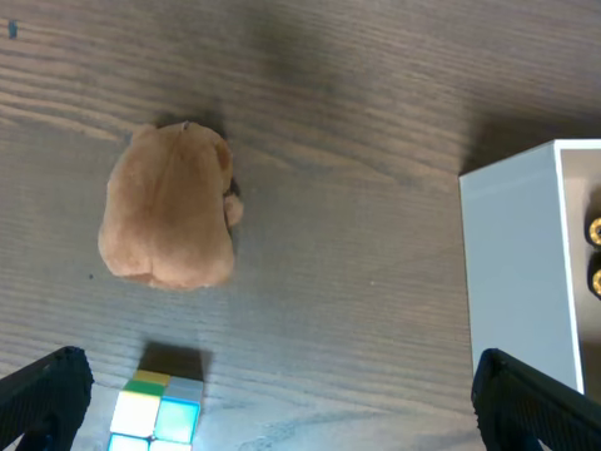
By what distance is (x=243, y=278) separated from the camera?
311 millimetres

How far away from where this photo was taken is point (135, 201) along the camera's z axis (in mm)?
222

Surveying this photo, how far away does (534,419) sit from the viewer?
0.247 feet

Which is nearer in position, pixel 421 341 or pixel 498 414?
pixel 498 414

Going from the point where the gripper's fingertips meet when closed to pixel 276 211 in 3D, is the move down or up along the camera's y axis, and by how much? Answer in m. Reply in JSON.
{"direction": "up", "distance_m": 0.045}

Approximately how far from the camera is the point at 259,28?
33.3 centimetres

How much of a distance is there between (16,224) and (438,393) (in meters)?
0.349

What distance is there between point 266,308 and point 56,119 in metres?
0.214

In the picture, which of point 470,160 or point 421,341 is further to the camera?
point 470,160

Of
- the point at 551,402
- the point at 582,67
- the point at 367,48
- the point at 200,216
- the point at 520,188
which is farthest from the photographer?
the point at 582,67

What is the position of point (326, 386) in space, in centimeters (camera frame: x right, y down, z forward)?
(1.9, 12.5, 31.6)

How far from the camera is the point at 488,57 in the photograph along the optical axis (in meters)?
0.369

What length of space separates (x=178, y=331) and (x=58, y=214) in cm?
12.4

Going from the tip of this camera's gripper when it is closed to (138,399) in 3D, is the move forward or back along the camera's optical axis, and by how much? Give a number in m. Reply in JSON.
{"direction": "forward", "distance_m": 0.153}

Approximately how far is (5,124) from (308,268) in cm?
25.3

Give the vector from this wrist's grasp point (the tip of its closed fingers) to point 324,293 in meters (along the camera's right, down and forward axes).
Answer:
(0.025, 0.020, 0.227)

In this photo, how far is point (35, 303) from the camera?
0.923ft

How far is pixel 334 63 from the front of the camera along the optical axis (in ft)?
1.121

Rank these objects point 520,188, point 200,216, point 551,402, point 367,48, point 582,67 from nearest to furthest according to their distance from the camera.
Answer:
point 551,402 → point 200,216 → point 520,188 → point 367,48 → point 582,67

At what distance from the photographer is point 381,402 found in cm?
32.3

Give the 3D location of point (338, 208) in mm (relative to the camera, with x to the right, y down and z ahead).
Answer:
(30, -14, 330)

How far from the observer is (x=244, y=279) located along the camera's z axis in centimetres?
31.1

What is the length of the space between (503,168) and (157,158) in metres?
0.238

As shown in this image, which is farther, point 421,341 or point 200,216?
point 421,341

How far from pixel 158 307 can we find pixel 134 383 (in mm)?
56

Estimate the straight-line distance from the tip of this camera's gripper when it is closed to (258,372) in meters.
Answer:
0.227

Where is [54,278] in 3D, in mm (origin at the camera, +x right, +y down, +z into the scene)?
(-180, 39, 285)
